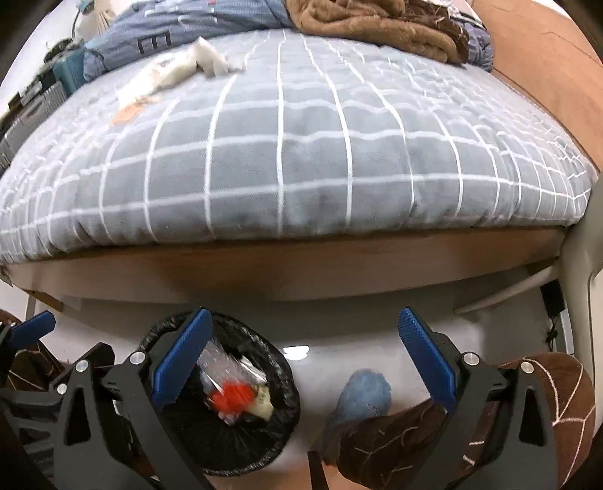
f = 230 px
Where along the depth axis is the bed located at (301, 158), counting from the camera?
Approx. 0.148 metres.

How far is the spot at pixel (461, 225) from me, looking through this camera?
Approx. 0.180 metres.

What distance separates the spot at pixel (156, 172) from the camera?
Approx. 0.134 metres.

